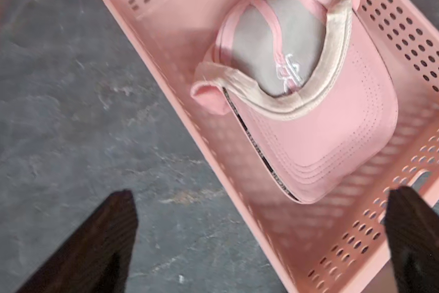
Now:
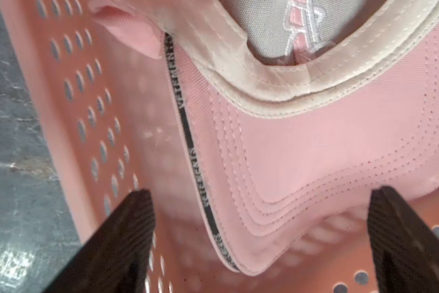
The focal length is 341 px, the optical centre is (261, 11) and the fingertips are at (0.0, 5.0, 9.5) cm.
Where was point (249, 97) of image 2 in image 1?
[271, 111]
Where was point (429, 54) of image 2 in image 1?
[353, 59]
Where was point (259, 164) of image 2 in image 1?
[289, 146]
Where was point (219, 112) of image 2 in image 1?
[260, 122]
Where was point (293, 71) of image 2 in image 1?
[291, 97]
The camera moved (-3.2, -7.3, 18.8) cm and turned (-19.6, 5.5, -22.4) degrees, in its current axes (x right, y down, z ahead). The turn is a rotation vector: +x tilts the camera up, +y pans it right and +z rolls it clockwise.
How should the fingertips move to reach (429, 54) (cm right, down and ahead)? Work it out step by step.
Same point in image 1: (353, 59)
Lens distortion: small
Corrected for the turn = (353, 59) rotated by (19.6, -5.5, 22.4) degrees = (317, -31)
Parallax in x = 317 - 429 = -112 px
Pixels from centre = 317 - 261 = 56 px
Depth = (focal length × move right - pixels from centre × move ahead) / parallax = (341 × (-3.2) - 56 × 18.8) / (-112) = (-1091.2 - 1052.8) / (-112) = -2144 / (-112) = 19.1 cm
Right of the camera ≈ 9.4 cm
Down from the camera ≈ 2.2 cm
Offset = (right, down, depth) - fingertips = (9.4, 2.2, 19.1) - (0.0, 5.0, 9.5) = (9.4, -2.8, 9.6) cm
Would closing now pinch that exact spot? no
